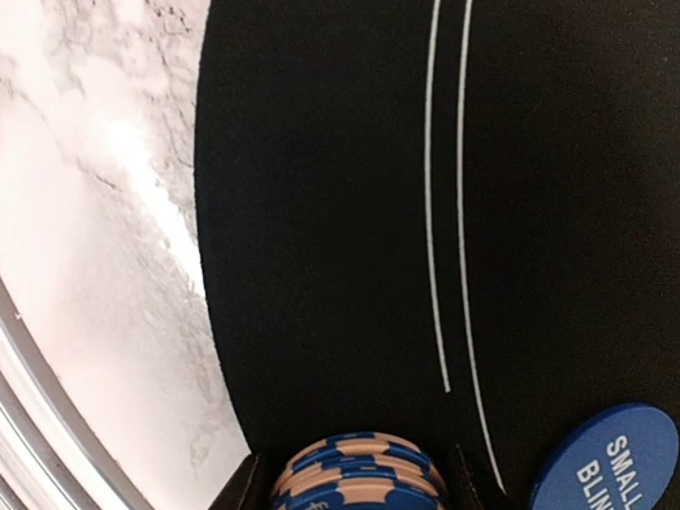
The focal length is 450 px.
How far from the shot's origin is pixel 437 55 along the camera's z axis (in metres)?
0.081

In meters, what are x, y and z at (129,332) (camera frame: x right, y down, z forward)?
(-0.046, 0.017, 0.090)

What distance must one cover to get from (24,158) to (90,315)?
0.040 metres

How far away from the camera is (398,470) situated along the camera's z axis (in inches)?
3.06

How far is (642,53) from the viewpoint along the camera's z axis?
0.082 meters

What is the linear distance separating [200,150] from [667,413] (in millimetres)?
133

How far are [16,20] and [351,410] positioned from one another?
122mm

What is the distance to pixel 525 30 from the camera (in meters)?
0.081

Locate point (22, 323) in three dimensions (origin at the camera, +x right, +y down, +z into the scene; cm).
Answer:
(-7.7, 1.7, 8.9)

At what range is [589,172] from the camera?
0.280ft

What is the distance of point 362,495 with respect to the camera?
72 mm

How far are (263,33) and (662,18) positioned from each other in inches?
3.81

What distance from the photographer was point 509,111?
8.3cm

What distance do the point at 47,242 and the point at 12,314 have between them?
22 millimetres

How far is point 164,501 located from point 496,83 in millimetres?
124

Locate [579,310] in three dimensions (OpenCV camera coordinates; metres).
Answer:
(0.053, 0.012, 0.089)

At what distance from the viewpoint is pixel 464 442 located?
0.092 metres

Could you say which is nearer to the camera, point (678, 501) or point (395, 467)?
point (395, 467)

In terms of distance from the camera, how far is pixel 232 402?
9.0cm
